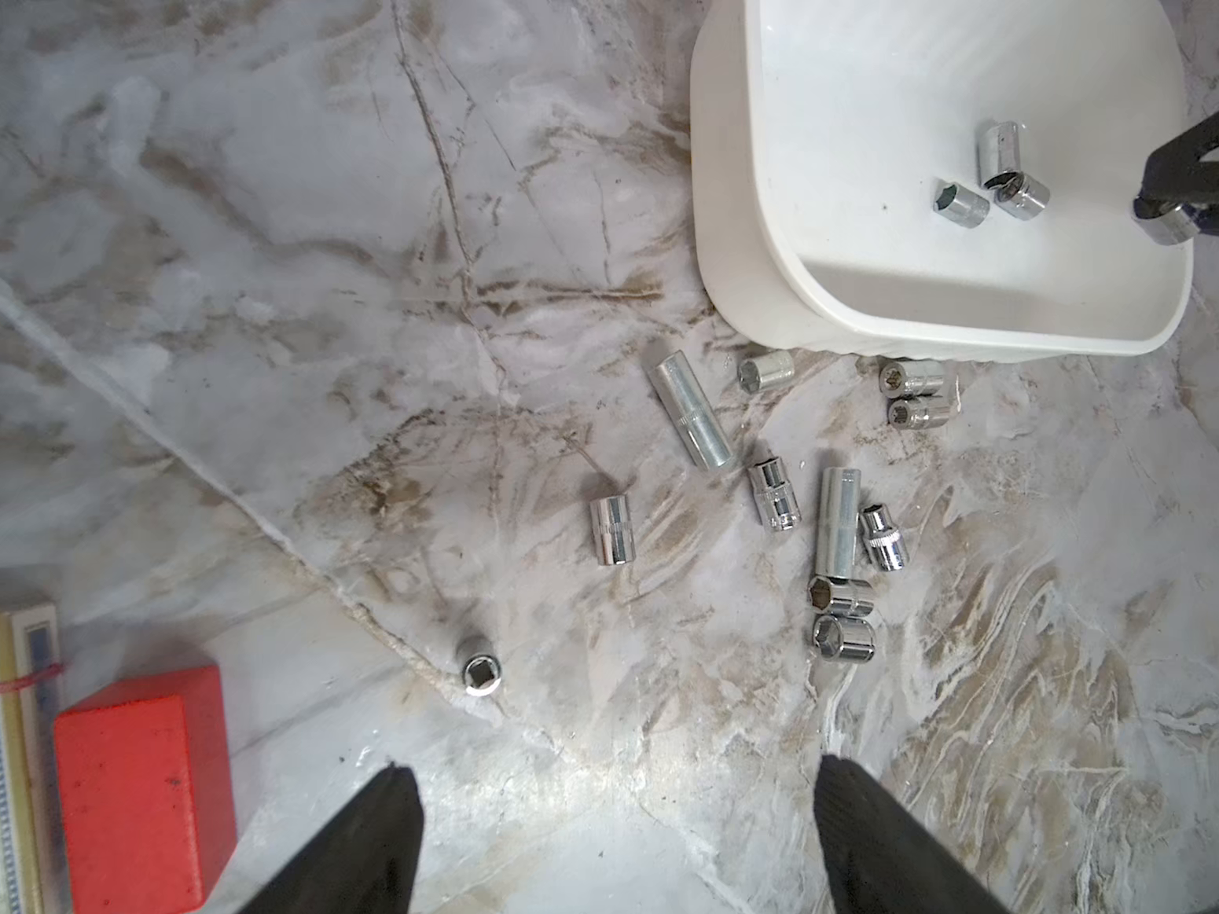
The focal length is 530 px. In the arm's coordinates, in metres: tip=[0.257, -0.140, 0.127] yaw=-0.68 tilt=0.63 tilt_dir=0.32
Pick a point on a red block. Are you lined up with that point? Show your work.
Red block: at (143, 754)
Where the gripper would land if lowered vertically: (509, 646)
Gap right in the picture ≈ -0.102 m
Gap up in the picture ≈ -0.013 m
Picture right, in the arm's axes = (cos(yaw), sin(yaw)) = (cos(-0.68), sin(-0.68)) = (0.778, -0.629)
Picture up, in the arm's axes = (-sin(yaw), cos(yaw)) = (0.629, 0.778)
Move = gap right × picture right + gap up × picture up = -0.102 × (0.778, -0.629) + (-0.013) × (0.629, 0.778) = (-0.088, 0.054) m
Goal = tip + move = (0.257, -0.140) + (-0.088, 0.054) = (0.169, -0.086) m
Length of the move = √((-0.088)² + 0.054²) = 0.103 m
Lined up (within 0.02 m)? 0.103 ≥ 0.02, so no
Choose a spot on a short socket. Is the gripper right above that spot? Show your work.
Short socket: at (766, 476)
Where the gripper would land if lowered vertically: (509, 646)
Gap right in the picture ≈ 0.108 m
Gap up in the picture ≈ 0.062 m
Picture right, in the arm's axes = (cos(yaw), sin(yaw)) = (cos(-0.68), sin(-0.68)) = (0.778, -0.629)
Picture up, in the arm's axes = (-sin(yaw), cos(yaw)) = (0.629, 0.778)
Move = gap right × picture right + gap up × picture up = 0.108 × (0.778, -0.629) + 0.062 × (0.629, 0.778) = (0.123, -0.020) m
Goal = tip + move = (0.257, -0.140) + (0.123, -0.020) = (0.380, -0.160) m
Length of the move = √(0.123² + (-0.020)²) = 0.125 m
Lined up (within 0.02 m)? 0.125 ≥ 0.02, so no
